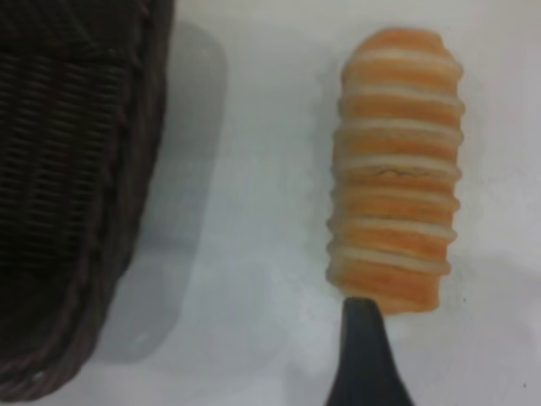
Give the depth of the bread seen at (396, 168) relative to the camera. I'd estimate 25.0 centimetres.
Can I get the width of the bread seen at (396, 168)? About 6.3 centimetres, judging by the image.
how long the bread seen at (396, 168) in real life It's about 15.0 centimetres long.
